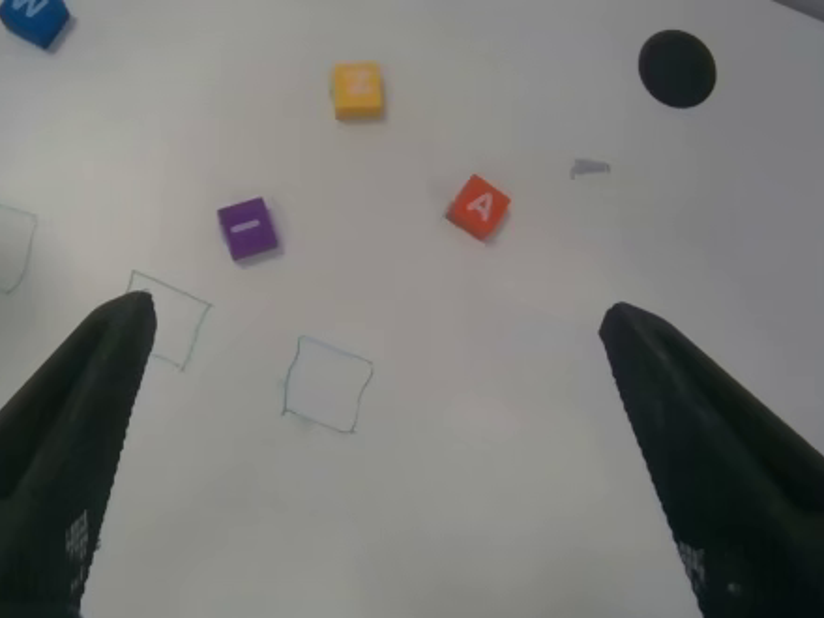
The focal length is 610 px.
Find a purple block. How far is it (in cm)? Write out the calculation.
Position in the image: (246, 221)
Opposite edges: (239, 203), (256, 253)
Apparent size = √((256 - 239)² + (253 - 203)²) = 53 px
Actual size ≈ 3.2 cm
Depth = focal length · actual size / apparent size = 610 · 3.2 / 53 = 36.8 cm
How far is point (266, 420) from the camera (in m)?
0.38
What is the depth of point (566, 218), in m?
0.41
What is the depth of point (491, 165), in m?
0.41
